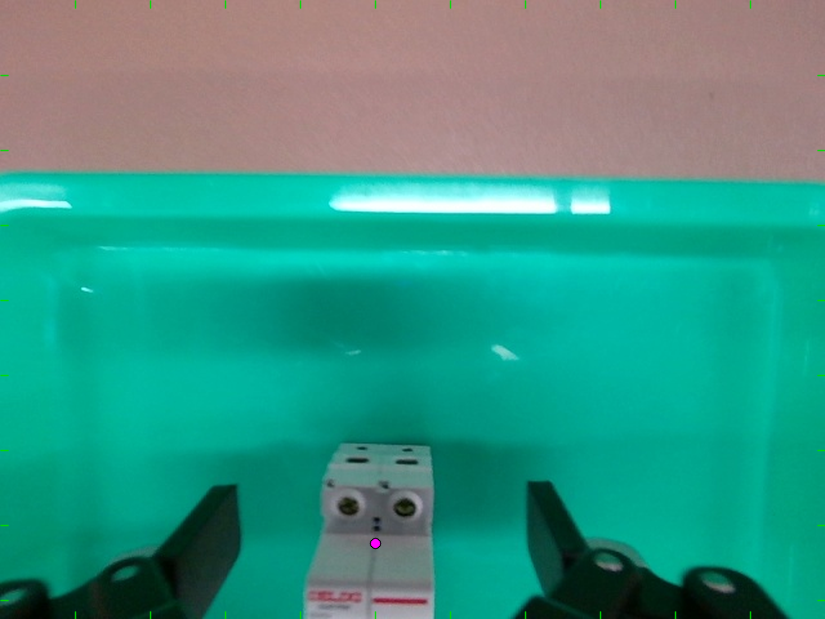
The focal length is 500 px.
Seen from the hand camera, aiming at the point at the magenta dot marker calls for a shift down.
